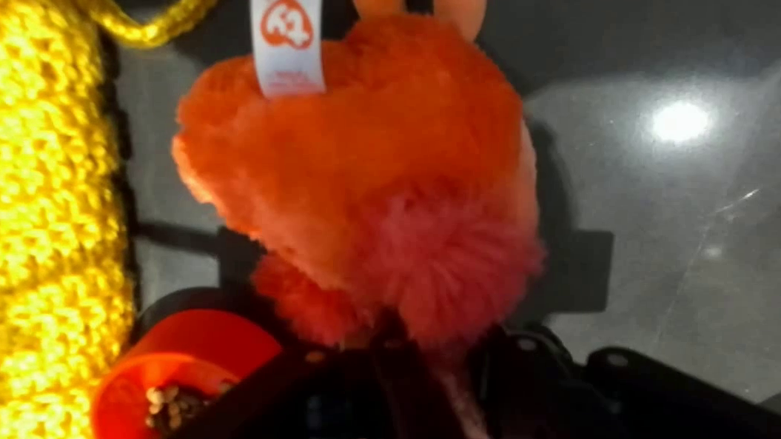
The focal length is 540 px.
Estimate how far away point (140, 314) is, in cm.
19.8
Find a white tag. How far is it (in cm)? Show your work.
Pixel: (289, 64)
Opposite edges: (253, 49), (320, 46)
Size in pixels = sqrt((320 - 253)^2 + (49 - 46)^2) = 67 px
Actual size: about 1.5 cm
Distance = focal length * actual size / size in pixels = 540 * 1.5 / 67 = 12.1 cm
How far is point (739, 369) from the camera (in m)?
0.204
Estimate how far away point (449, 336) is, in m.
0.128
